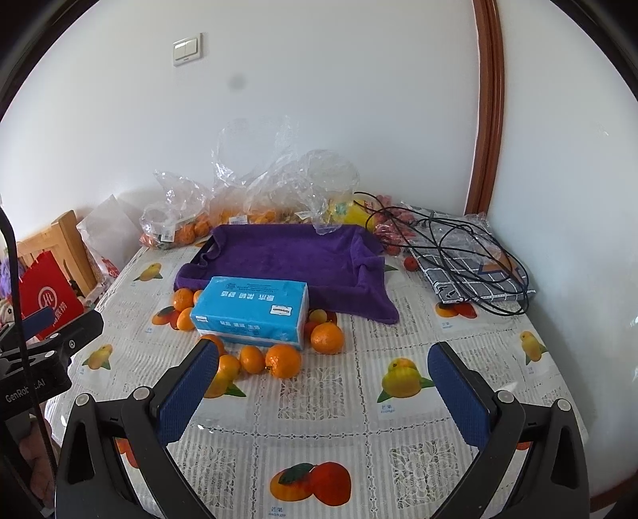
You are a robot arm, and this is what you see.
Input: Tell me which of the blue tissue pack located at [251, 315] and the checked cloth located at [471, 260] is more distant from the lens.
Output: the checked cloth
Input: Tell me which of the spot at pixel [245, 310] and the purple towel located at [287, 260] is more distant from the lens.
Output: the purple towel located at [287, 260]
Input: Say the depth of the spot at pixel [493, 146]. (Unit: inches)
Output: 19.3 inches
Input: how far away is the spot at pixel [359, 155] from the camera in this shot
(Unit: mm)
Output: 584 millimeters
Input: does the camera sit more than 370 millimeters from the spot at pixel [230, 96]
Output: yes
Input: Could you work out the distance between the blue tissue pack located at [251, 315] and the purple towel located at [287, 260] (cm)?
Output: 20.3 centimeters
